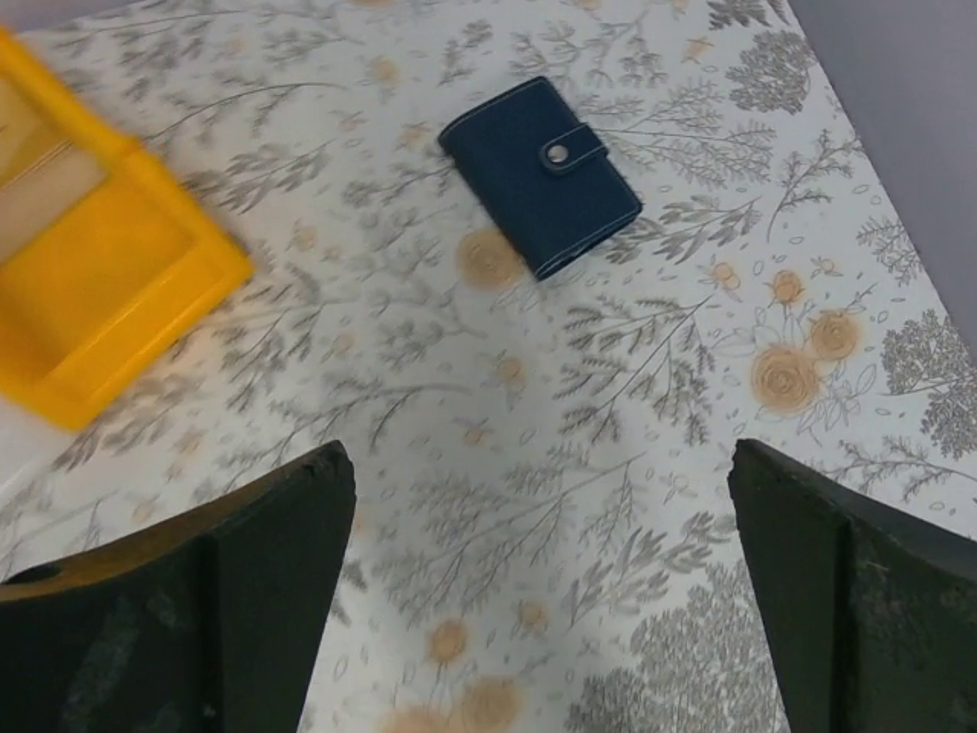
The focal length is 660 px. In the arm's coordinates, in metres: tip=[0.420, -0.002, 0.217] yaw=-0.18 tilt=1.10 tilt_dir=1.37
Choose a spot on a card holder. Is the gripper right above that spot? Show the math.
Card holder: at (527, 153)
Where the gripper would land: (527, 496)
Offset right in the image ≈ -0.001 m
Offset up in the image ≈ 0.191 m
Image right, in the arm's axes = (cos(yaw), sin(yaw)) = (cos(-0.18), sin(-0.18)) = (0.984, -0.179)
Image up, in the arm's axes = (-sin(yaw), cos(yaw)) = (0.179, 0.984)
Move = offset right × image right + offset up × image up = -0.001 × (0.984, -0.179) + 0.191 × (0.179, 0.984) = (0.033, 0.188) m
New position = tip + move = (0.420, -0.002) + (0.033, 0.188) = (0.453, 0.186) m
Length of the move = √(0.033² + 0.188²) = 0.191 m
Lined up (within 0.02 m)? 0.191 ≥ 0.02, so no
